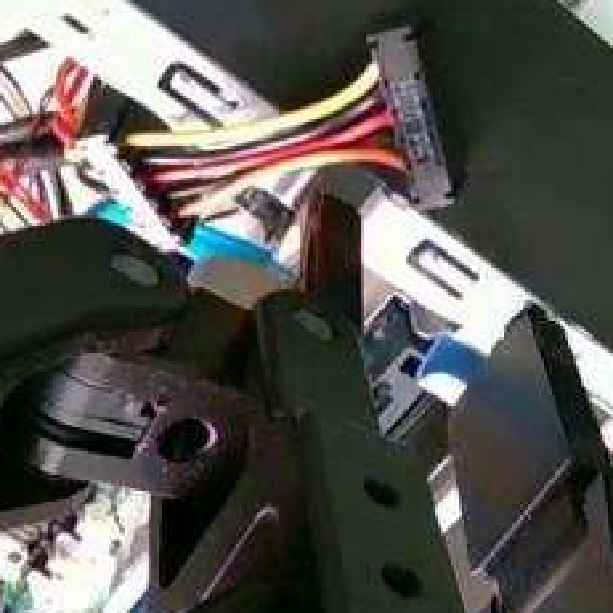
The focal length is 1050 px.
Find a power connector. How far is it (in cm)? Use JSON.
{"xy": [407, 104], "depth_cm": 13.7}
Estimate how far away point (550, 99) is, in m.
0.152
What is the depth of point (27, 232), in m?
0.105
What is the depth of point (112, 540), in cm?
38.5
